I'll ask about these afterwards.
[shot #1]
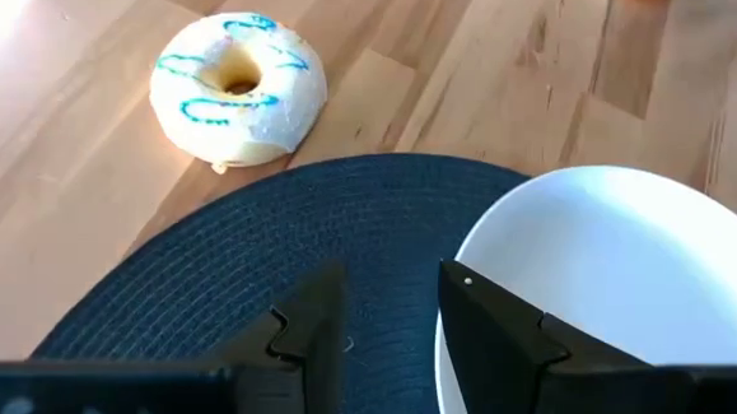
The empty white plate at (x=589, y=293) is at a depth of 21cm.
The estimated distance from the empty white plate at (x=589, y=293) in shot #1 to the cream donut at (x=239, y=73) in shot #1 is 21cm.
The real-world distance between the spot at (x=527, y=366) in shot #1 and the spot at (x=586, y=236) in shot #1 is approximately 18cm.
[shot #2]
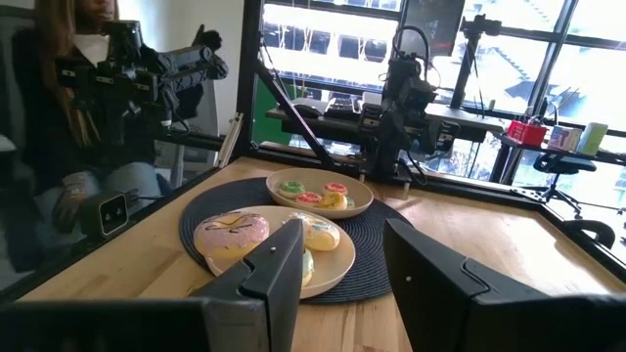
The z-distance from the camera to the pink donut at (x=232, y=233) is 34cm.
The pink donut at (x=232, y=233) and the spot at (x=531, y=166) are 388cm apart.
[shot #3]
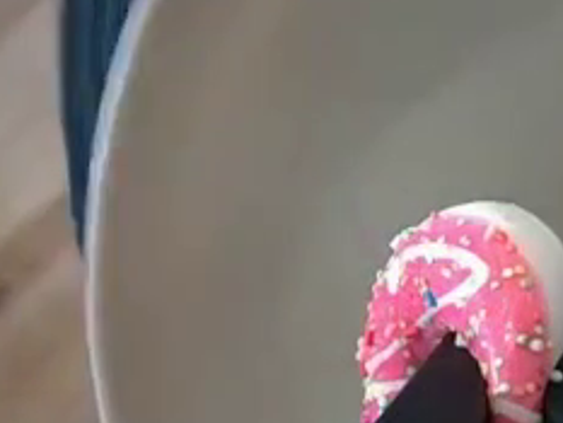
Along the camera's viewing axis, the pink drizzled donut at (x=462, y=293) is 9cm out.
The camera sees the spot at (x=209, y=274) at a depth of 13cm.
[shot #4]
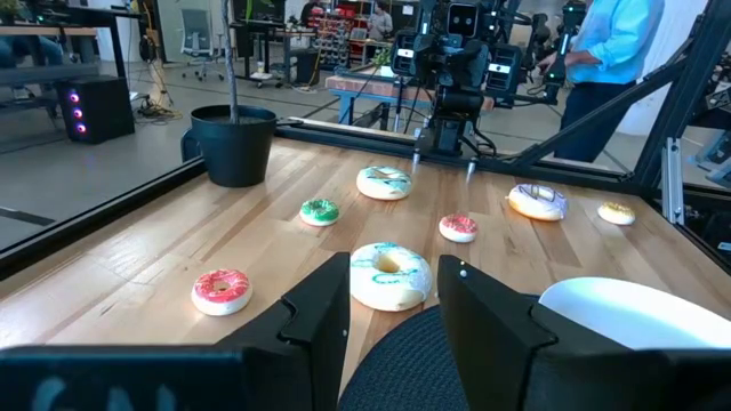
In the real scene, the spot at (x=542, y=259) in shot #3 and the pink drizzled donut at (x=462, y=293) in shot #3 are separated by 1cm, point to point.
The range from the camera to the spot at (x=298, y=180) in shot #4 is 60cm.
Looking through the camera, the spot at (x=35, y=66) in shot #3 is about 17cm away.
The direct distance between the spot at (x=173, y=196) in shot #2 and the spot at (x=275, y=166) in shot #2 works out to 27cm.
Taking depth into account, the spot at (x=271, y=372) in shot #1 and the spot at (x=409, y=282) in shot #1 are 16cm apart.
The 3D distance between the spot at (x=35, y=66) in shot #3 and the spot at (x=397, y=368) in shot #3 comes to 11cm.
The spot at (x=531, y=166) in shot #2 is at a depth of 340cm.
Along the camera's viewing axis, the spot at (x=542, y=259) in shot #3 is 10cm out.
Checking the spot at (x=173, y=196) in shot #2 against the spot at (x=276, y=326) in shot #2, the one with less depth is the spot at (x=276, y=326) in shot #2.
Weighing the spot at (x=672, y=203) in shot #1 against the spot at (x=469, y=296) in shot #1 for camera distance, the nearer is the spot at (x=469, y=296) in shot #1.
